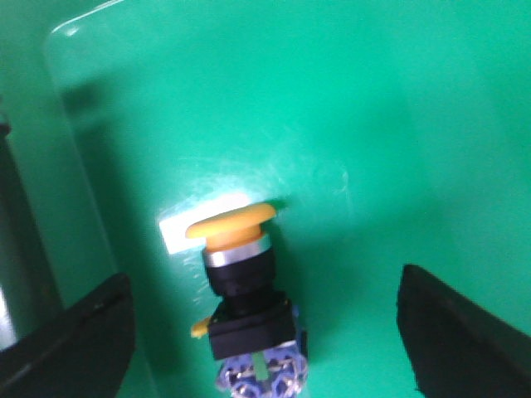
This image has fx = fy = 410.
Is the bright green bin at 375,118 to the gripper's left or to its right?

Right

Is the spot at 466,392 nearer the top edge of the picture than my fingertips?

No

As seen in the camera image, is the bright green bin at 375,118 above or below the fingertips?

Above

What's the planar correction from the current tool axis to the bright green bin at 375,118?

Right 4.8 cm, up 3.5 cm

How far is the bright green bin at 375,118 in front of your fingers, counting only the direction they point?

9.0 cm

